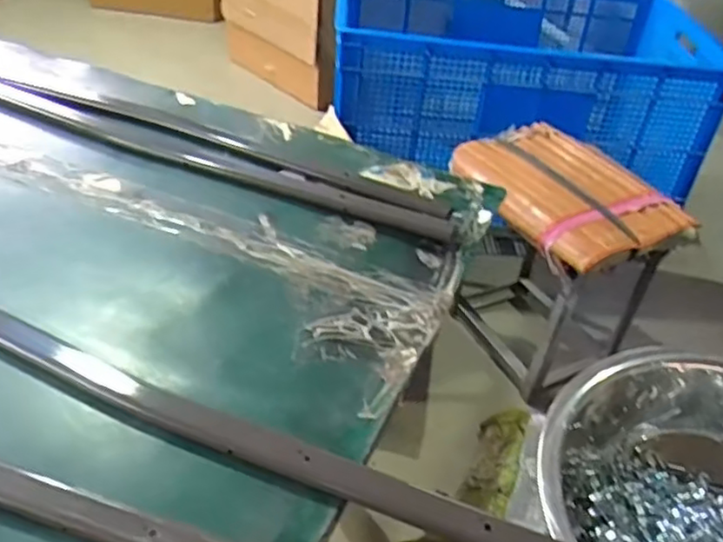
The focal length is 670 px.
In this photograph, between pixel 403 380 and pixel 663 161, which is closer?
pixel 403 380

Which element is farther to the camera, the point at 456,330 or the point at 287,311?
the point at 456,330

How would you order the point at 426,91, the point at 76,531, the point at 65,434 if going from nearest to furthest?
the point at 76,531
the point at 65,434
the point at 426,91

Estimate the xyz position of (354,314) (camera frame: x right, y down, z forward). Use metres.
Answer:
(-0.007, 0.044, 0.668)

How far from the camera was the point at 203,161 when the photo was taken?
2.853 feet

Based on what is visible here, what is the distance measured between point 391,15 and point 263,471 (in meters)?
2.00

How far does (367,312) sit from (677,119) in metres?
1.44

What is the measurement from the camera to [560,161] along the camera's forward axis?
1.49 meters

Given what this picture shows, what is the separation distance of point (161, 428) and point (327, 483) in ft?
0.46

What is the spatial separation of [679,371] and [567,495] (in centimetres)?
19.0

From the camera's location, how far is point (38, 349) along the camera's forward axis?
595mm

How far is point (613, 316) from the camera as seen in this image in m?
1.65

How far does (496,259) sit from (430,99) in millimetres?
613

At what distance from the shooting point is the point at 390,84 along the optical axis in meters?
1.71

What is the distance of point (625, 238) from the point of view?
1.27 metres

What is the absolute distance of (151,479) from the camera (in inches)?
20.19

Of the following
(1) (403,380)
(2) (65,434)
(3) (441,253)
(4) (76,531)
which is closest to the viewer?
(4) (76,531)

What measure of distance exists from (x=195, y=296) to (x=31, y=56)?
67.5cm

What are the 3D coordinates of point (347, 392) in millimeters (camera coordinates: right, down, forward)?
(-12, 106, 588)

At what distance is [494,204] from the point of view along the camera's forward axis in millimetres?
844

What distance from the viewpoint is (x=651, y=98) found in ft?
5.61

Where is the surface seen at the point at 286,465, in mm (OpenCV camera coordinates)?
(-57, 148, 515)

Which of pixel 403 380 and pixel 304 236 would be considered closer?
pixel 403 380
